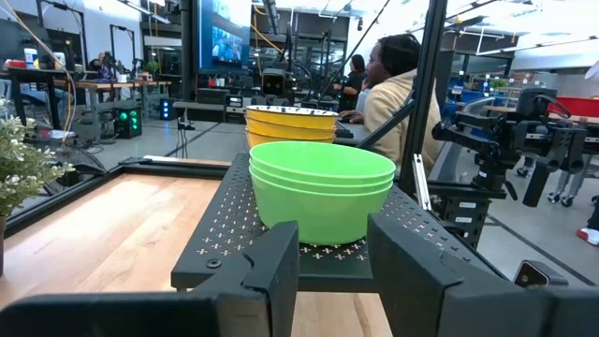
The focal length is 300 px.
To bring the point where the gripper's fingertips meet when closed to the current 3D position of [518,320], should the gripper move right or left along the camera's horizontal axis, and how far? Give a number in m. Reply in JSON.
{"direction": "right", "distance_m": 0.018}

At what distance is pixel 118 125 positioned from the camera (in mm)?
4679

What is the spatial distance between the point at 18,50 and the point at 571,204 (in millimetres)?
7100

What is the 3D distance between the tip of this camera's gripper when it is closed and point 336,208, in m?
0.105

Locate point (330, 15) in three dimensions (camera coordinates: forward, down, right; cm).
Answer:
(504.3, -261.0, 48.1)

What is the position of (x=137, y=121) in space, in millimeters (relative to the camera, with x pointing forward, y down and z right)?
(4785, -799, -2622)

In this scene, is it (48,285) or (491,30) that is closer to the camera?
(48,285)

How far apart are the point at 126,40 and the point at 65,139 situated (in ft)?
8.776

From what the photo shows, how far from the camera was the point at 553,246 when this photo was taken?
2.559 metres

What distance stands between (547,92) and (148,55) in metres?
5.973

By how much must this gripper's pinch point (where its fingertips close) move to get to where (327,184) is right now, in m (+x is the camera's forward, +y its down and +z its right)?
(0.097, -0.010, 0.007)

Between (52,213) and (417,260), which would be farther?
(52,213)

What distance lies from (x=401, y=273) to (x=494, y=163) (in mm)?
926

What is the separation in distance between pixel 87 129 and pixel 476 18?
6.274 metres

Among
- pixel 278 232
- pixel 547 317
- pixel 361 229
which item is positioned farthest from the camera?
pixel 361 229

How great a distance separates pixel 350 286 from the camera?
0.198m

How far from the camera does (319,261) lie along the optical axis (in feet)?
0.697

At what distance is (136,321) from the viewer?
3.4 cm

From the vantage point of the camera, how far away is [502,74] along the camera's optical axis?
5197mm

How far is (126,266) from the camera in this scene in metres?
0.415

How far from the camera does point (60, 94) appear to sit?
395.1cm

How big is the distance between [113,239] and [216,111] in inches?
30.63

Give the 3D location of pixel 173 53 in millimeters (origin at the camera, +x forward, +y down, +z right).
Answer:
(5266, -2058, -2247)

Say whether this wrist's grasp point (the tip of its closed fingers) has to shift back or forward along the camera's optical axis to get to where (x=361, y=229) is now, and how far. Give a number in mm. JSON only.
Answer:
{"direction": "forward", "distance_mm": 124}

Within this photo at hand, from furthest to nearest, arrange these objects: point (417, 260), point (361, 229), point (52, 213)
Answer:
point (52, 213)
point (361, 229)
point (417, 260)

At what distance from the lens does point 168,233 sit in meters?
0.508
